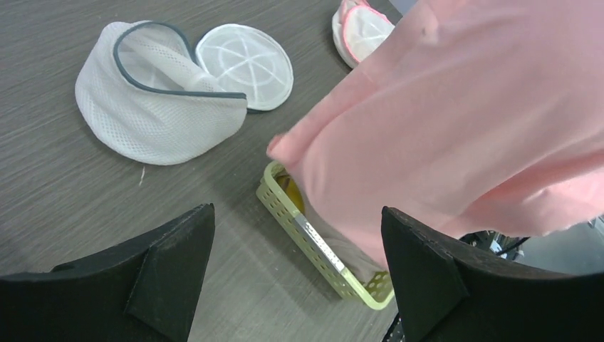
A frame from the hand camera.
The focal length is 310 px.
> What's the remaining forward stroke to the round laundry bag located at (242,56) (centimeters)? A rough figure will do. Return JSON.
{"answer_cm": 36}
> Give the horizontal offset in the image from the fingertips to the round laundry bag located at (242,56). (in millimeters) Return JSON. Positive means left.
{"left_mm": 88}
